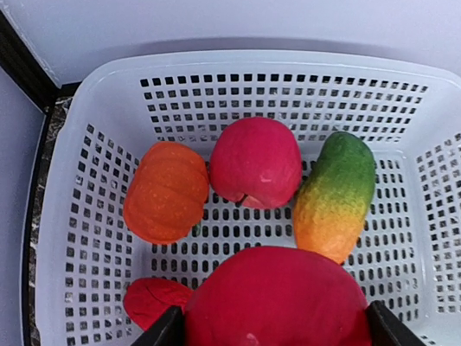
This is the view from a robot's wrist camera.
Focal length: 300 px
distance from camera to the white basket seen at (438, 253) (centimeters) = 24.5
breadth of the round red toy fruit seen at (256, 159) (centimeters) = 7.1
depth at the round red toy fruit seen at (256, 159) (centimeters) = 21.3
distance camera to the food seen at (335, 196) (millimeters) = 227
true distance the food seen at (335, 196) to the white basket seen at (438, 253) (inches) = 5.1
